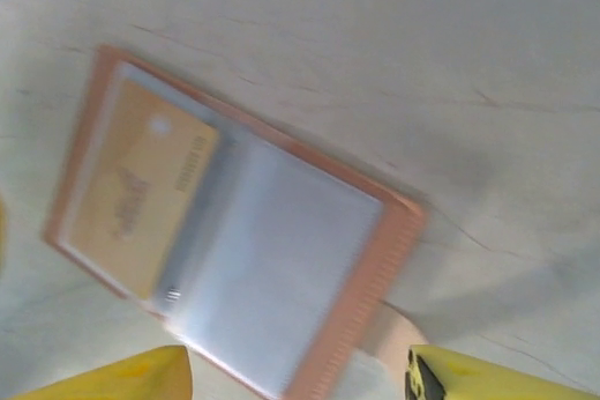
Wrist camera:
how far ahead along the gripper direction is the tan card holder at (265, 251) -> 92 millimetres
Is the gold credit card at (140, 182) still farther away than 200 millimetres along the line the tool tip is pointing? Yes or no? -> No
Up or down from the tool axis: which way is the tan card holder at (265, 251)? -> Down
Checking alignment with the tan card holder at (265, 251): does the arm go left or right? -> Left
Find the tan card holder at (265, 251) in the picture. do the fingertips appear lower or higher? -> Lower
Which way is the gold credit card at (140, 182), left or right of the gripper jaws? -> Left
